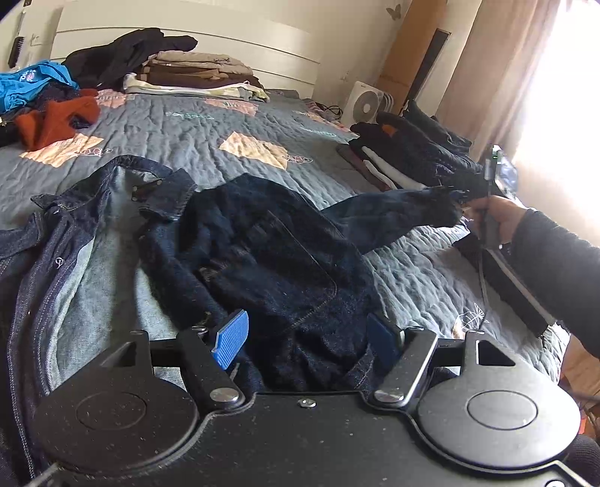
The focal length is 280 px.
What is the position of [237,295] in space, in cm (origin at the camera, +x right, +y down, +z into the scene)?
(-7.2, 4.7, 27.9)

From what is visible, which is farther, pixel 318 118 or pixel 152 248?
pixel 318 118

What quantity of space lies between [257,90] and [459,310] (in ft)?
4.232

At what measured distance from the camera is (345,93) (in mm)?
1812

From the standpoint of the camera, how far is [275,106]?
123.1 centimetres

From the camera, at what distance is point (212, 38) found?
1.159 m

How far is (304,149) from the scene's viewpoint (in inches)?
33.26

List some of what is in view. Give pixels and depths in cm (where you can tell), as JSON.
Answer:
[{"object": "dark denim jacket", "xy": [263, 240]}, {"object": "quilted bedspread", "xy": [210, 127], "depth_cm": 75.3}]

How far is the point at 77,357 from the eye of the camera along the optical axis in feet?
0.574

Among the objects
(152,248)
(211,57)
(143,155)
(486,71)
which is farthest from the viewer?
(486,71)

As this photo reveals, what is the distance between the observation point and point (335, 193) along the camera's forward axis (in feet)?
2.136

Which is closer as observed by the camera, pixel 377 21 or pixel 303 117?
pixel 303 117

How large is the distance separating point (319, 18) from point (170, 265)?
1862 mm

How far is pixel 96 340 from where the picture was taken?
0.651 ft

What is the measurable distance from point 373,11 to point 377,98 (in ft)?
2.421

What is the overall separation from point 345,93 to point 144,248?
76.11 inches

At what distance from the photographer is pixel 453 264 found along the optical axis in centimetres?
58.1

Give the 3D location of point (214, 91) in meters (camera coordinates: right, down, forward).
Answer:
(-0.410, -0.683, 1.045)
